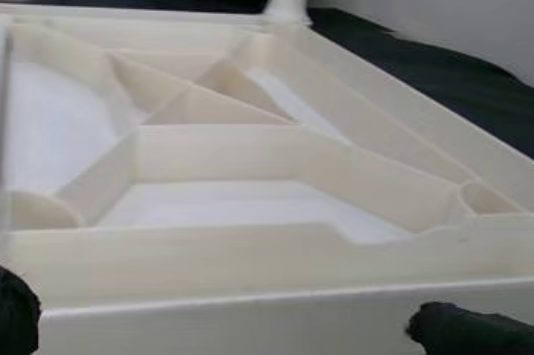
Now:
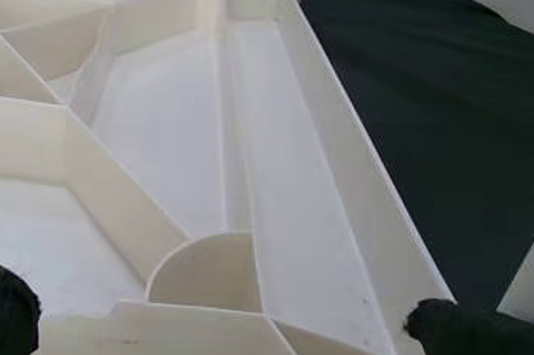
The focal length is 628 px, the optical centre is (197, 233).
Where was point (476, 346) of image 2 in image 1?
on the gripper
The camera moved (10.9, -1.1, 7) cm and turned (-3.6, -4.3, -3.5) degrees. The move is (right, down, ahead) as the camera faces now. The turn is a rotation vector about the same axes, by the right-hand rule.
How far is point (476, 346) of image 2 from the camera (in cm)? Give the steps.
Same point in image 1: it moves with the camera, so can't triangulate
Depth by eye ~ 8.3 cm
